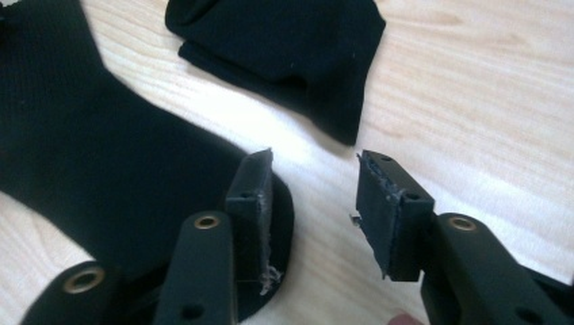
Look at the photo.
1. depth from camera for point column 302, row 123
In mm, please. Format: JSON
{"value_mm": 163}
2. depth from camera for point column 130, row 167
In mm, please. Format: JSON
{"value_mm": 156}
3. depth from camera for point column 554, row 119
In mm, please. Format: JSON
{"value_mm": 155}
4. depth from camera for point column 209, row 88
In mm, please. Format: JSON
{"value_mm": 176}
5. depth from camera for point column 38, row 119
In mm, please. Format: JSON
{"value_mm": 170}
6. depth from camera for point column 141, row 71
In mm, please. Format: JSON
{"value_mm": 185}
